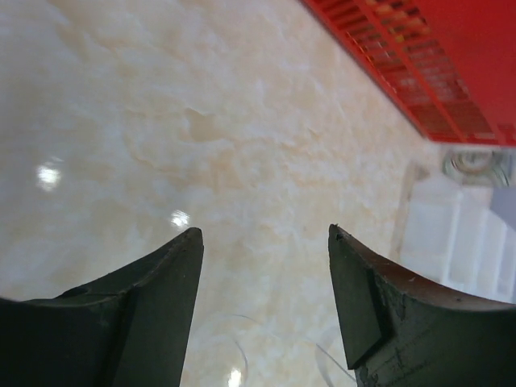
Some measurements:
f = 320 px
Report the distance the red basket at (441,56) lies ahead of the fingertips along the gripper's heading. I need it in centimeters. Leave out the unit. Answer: 25.1
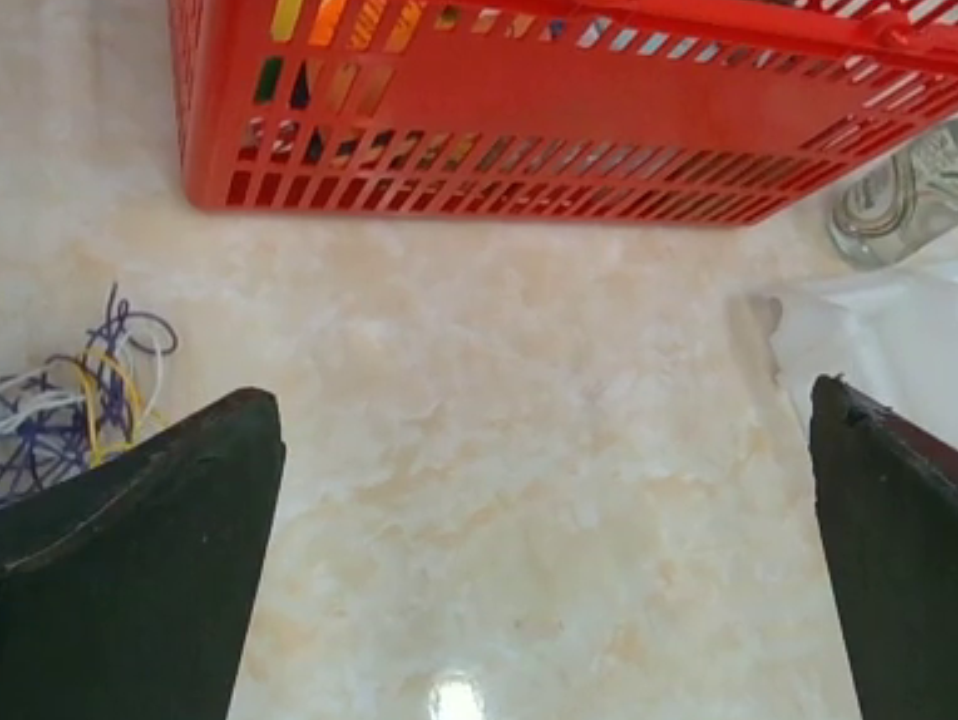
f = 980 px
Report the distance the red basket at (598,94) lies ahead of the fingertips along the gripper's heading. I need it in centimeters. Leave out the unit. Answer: 27.9
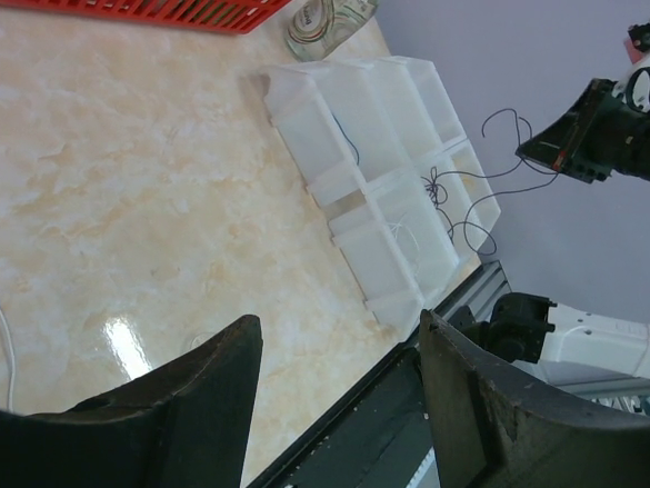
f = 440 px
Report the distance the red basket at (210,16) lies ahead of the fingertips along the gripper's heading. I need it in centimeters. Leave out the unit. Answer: 40.1
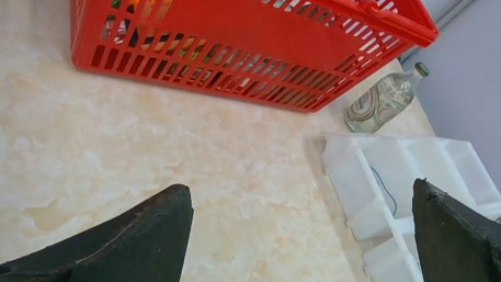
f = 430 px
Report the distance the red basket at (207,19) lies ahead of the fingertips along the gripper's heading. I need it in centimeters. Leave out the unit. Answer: 31.3
